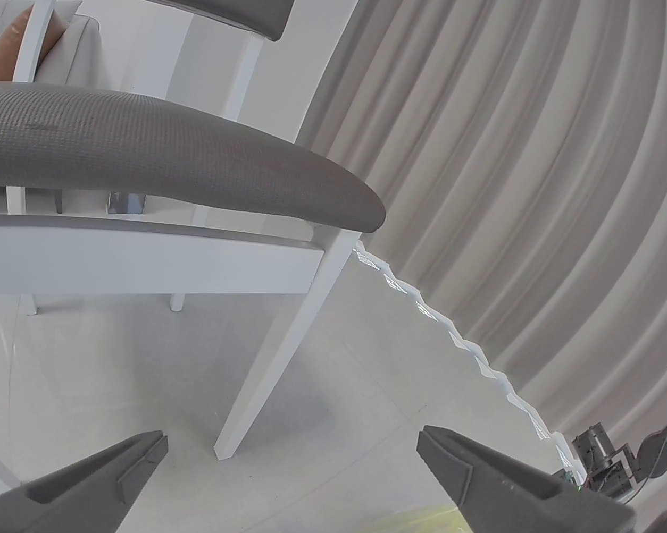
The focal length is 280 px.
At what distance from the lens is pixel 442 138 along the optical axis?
1.361 m

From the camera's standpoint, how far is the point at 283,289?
0.218 metres

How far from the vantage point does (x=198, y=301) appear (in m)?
0.667

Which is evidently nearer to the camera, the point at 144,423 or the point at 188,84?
the point at 144,423

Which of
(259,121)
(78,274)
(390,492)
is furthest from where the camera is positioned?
(259,121)

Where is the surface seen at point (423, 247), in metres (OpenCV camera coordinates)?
(0.460, -0.100, 1.411)

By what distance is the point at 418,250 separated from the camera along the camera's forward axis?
1418mm

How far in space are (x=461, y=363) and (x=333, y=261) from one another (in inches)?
42.94

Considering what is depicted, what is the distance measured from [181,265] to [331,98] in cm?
205.6

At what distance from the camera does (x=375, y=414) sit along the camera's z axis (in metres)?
0.626

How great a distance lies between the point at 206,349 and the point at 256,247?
1.556 feet

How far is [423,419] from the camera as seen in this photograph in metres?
0.690

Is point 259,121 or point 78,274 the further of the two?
point 259,121

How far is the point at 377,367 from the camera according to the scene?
0.790 m

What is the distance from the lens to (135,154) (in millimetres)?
88

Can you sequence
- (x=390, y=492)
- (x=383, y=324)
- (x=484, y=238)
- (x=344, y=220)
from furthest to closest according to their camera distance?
(x=484, y=238) → (x=383, y=324) → (x=390, y=492) → (x=344, y=220)

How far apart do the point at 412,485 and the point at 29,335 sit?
0.858 meters

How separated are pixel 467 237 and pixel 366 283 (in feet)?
1.727

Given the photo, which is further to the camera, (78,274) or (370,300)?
(370,300)

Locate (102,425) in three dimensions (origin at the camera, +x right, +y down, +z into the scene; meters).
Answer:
(-0.358, 0.248, 0.295)

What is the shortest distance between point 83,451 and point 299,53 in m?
2.201

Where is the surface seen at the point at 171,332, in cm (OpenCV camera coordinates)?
(-35.8, 14.3, 53.4)

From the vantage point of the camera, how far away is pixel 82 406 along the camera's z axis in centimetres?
29.6
